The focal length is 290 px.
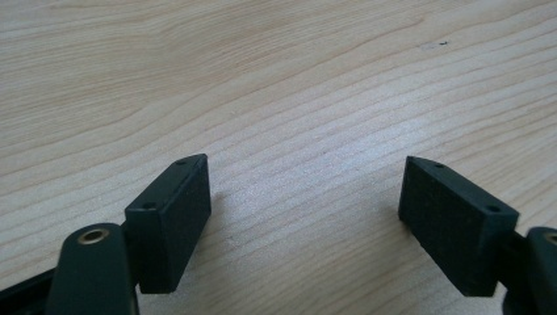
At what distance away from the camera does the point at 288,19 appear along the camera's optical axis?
0.162 meters

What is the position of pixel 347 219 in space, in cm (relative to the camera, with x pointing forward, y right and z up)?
(11.0, 2.6, -2.4)

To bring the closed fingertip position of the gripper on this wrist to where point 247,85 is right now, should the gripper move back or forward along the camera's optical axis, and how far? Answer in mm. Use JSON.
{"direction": "forward", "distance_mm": 25}

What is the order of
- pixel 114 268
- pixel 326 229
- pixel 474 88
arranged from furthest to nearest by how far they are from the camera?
pixel 474 88
pixel 326 229
pixel 114 268

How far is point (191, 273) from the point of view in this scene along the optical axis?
0.100 m

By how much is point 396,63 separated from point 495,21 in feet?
0.243

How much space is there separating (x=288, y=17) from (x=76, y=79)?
115mm

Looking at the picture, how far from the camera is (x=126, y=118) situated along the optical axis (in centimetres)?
12.8

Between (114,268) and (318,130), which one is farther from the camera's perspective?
(318,130)

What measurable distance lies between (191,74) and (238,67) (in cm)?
2.4

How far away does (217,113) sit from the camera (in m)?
0.131

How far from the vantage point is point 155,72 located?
0.463 ft

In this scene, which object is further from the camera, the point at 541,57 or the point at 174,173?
the point at 541,57

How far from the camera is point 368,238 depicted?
4.21 inches

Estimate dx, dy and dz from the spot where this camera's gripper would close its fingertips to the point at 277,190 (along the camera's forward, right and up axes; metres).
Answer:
(0.001, -0.010, -0.006)

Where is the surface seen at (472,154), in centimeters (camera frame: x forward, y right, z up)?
(12.3, 8.4, 0.2)

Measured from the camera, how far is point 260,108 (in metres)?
0.132

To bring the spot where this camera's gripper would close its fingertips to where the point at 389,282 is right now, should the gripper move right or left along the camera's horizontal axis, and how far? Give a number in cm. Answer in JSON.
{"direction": "right", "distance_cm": 3.0}

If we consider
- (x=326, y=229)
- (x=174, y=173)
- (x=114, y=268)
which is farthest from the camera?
(x=326, y=229)

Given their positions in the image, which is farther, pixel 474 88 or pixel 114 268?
pixel 474 88

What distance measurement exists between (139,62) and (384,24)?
135 millimetres

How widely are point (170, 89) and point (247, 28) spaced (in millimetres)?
57

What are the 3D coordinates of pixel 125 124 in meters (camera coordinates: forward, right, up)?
(0.127, -0.068, 0.015)

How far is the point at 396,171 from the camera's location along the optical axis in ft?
0.392

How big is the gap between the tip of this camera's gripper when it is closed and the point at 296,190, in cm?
0.7

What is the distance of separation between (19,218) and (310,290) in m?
0.111

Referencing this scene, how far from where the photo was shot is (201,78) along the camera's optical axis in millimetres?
140
